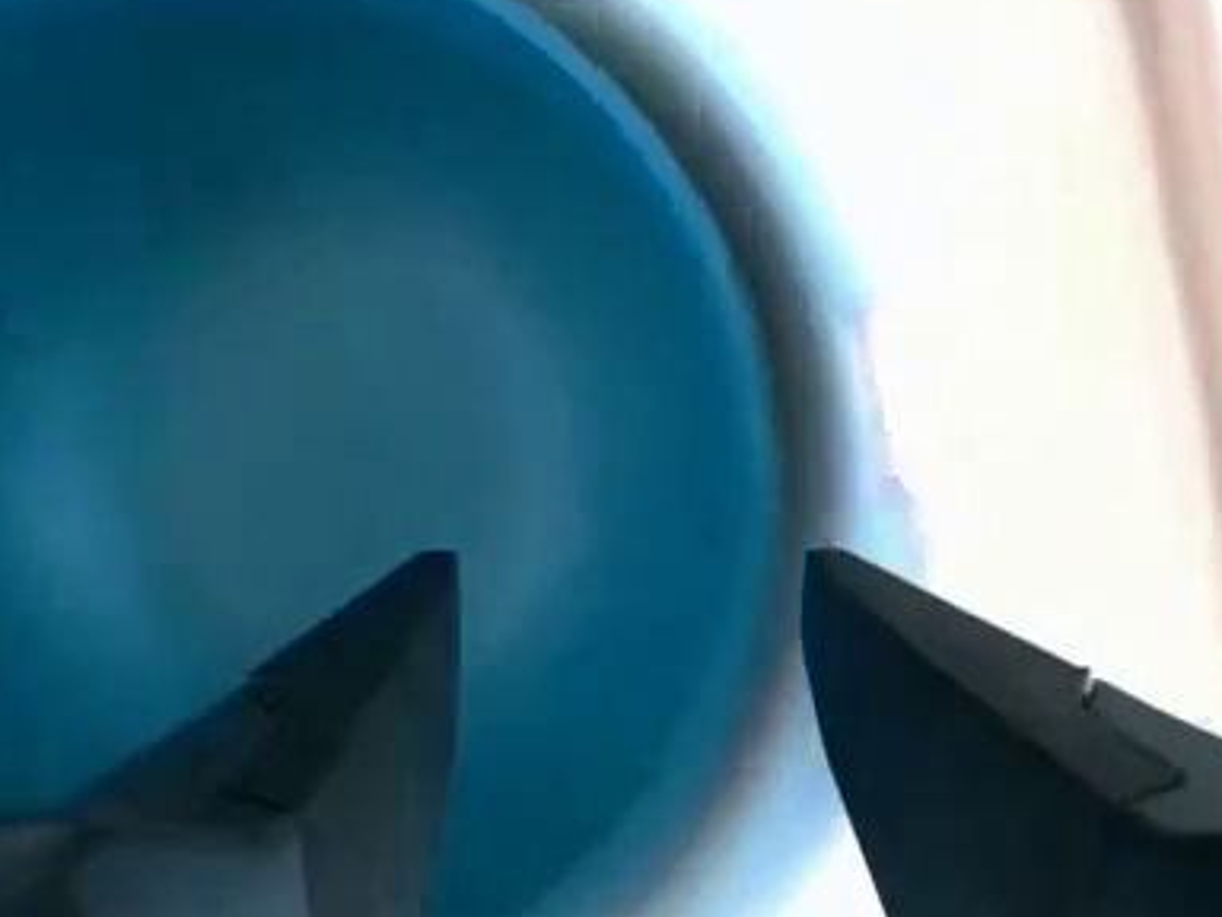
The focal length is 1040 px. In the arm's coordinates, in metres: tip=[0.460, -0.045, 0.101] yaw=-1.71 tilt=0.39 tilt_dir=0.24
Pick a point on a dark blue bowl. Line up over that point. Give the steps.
Dark blue bowl: pixel (246, 297)
Spot straight below the gripper: (670, 511)
Offset right in the image ≈ -0.080 m
Offset up in the image ≈ 0.041 m
Image right, in the arm's axes = (cos(yaw), sin(yaw)) = (cos(-1.71), sin(-1.71)) = (-0.139, -0.990)
Image up, in the arm's axes = (-sin(yaw), cos(yaw)) = (0.990, -0.139)
Move = offset right * image right + offset up * image up = -0.080 * (-0.139, -0.990) + 0.041 * (0.990, -0.139) = (0.052, 0.074) m
Target = tip + move = (0.460, -0.045) + (0.052, 0.074) = (0.512, 0.029) m
Distance to move = sqrt(0.052^2 + 0.074^2) = 0.090 m
Lined up already (within 0.02 m)? 0.090 >= 0.02, so no
